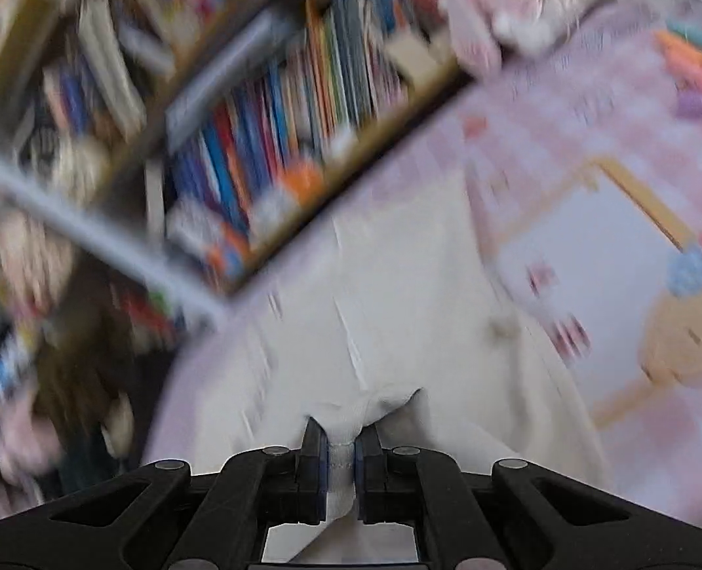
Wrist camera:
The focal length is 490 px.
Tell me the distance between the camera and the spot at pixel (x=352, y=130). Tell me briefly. Close to 727 millimetres.
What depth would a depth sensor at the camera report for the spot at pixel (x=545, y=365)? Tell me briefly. Close to 288 millimetres.
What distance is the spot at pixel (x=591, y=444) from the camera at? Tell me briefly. The spot at pixel (x=591, y=444) sits about 239 millimetres away.
